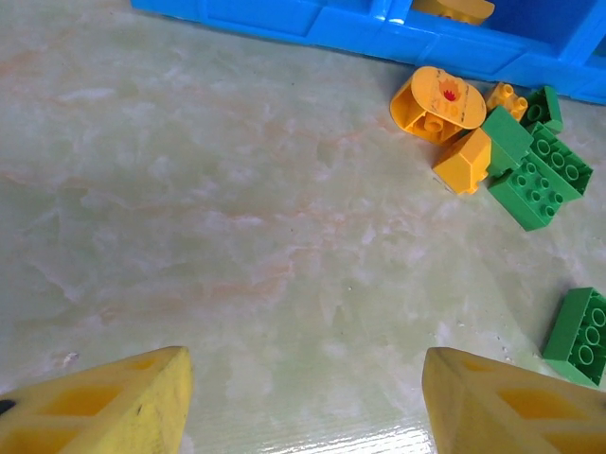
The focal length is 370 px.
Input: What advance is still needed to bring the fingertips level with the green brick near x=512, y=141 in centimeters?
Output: 20.5
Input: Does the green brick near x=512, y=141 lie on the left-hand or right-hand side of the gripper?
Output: right
